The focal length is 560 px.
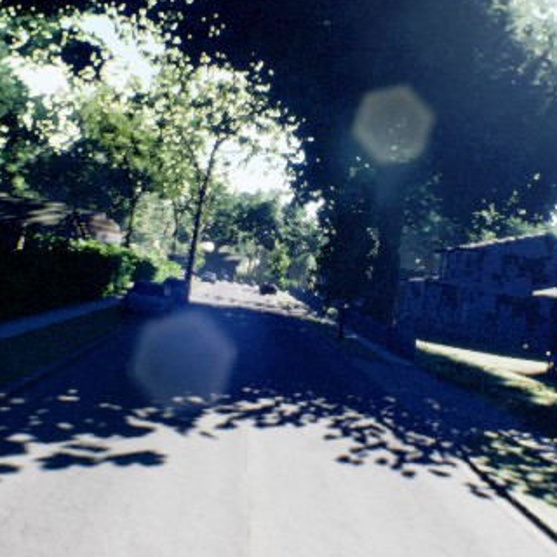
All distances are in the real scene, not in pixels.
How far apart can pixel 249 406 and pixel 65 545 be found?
703 cm

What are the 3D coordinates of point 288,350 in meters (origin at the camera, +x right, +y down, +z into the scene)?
(0.45, 2.85, 23.16)

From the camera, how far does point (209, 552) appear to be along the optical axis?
6.27m

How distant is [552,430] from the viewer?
15.7m

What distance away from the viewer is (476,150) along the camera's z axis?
37.6m

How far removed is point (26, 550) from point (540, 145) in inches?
1246

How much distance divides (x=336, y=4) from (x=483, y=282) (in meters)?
27.1

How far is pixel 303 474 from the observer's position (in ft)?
29.8

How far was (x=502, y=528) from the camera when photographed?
823cm

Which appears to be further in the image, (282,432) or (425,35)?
(425,35)

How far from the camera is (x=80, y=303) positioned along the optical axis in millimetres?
27109

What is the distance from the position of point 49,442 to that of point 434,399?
11.8 meters

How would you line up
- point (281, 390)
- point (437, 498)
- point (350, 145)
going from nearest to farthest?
point (437, 498) → point (281, 390) → point (350, 145)

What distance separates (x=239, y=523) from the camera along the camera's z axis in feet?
23.2

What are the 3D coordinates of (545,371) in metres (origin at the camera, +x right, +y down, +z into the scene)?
(15.86, 5.38, 32.89)

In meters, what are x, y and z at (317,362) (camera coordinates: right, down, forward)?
(1.52, 3.06, 21.13)

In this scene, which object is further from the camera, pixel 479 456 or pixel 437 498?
pixel 479 456

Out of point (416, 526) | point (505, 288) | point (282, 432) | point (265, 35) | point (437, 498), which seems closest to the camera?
point (416, 526)

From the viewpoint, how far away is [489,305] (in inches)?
1851

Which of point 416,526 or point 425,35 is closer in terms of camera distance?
point 416,526

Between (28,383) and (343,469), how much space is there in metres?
6.51

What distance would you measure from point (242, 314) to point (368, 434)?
2611 cm

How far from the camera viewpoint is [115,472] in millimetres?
8005
